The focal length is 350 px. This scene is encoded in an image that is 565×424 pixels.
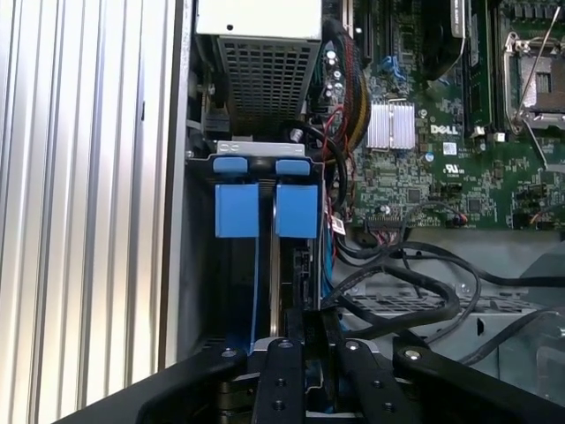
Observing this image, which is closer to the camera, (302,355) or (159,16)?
(302,355)

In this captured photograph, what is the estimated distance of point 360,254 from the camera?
1.019ft

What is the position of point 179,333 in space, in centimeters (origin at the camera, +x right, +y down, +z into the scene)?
(-4.6, 5.2, 15.5)

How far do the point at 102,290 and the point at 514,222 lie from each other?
383 millimetres

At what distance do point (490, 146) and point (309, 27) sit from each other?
0.811 feet

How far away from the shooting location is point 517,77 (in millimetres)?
339

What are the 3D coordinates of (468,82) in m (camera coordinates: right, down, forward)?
(0.177, -0.127, 0.328)

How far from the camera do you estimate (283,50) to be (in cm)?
18.2

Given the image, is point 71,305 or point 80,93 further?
point 80,93

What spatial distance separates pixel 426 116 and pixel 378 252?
0.139 metres

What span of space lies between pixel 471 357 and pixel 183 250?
0.195 meters

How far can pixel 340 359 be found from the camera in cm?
10.0

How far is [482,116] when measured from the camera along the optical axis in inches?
12.22

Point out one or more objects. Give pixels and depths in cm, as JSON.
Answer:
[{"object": "motherboard", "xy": [424, 169], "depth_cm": 32.6}, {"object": "disk", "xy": [297, 212], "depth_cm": 17.4}]

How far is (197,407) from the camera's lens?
0.090 metres

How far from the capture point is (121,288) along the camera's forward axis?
0.308 m

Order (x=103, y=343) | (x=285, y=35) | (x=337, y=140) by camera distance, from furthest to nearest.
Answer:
1. (x=103, y=343)
2. (x=337, y=140)
3. (x=285, y=35)

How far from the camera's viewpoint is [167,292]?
0.499 ft
